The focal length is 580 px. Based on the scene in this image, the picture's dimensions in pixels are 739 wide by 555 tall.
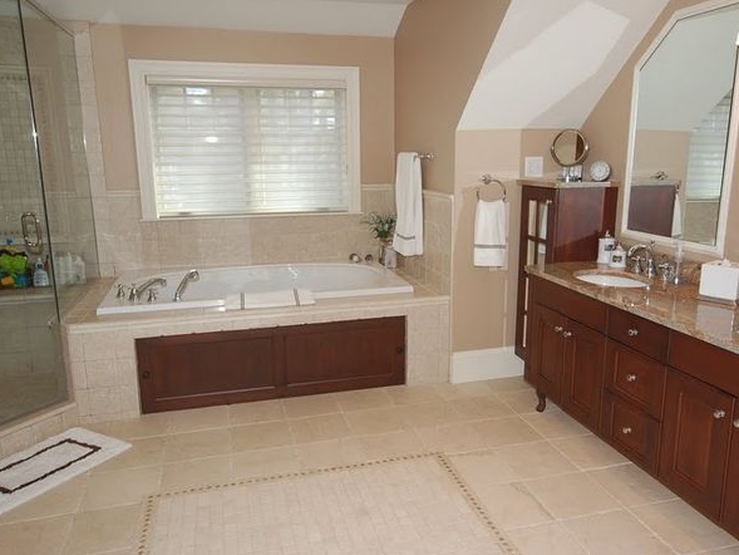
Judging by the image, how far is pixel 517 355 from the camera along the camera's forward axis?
12.7 feet

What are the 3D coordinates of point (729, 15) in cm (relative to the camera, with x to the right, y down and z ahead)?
(164, -119, 261)

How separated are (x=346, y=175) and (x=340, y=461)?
98.6 inches

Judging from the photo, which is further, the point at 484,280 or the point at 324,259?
the point at 324,259

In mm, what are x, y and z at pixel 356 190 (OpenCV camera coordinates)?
(-100, -707, 4690)

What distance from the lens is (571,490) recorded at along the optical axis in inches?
103

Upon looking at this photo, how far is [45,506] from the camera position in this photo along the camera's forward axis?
2556mm

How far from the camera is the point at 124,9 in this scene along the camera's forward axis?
12.9 feet

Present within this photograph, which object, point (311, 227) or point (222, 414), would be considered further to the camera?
point (311, 227)

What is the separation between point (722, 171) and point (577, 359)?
43.8 inches

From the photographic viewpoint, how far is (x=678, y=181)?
116 inches

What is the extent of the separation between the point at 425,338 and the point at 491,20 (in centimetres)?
192

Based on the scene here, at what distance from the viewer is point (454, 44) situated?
3462 mm

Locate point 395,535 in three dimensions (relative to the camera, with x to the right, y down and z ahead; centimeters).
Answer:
(11, 103, 232)

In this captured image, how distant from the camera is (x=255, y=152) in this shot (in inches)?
178

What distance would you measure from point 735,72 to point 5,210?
13.0 ft

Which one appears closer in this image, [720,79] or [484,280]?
[720,79]

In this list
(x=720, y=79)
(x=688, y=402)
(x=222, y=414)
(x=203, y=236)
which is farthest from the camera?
(x=203, y=236)

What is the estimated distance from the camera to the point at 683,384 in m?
2.24

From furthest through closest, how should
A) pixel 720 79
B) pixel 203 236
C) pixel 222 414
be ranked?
pixel 203 236 → pixel 222 414 → pixel 720 79

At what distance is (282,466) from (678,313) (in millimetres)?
1929

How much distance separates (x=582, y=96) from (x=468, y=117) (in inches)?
26.9

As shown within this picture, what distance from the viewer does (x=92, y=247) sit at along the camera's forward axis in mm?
4243
